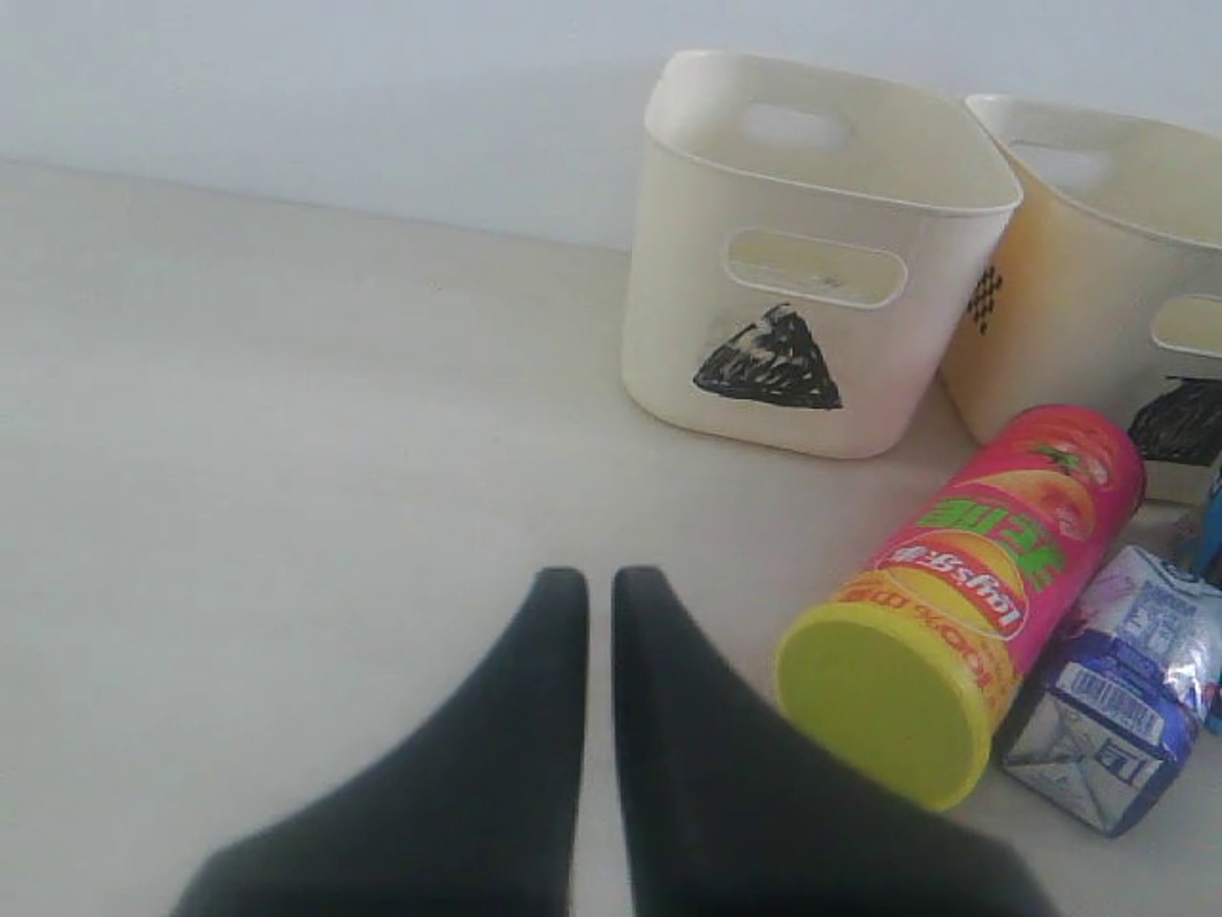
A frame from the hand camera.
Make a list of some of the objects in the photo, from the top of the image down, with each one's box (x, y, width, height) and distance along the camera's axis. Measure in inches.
- white plastic basket: [622, 52, 400, 405]; 24.2 in
- white plastic basket: [943, 96, 279, 406]; 17.0 in
- red chip can: [777, 405, 367, 403]; 11.3 in
- blue snack package: [999, 546, 223, 291]; 12.0 in

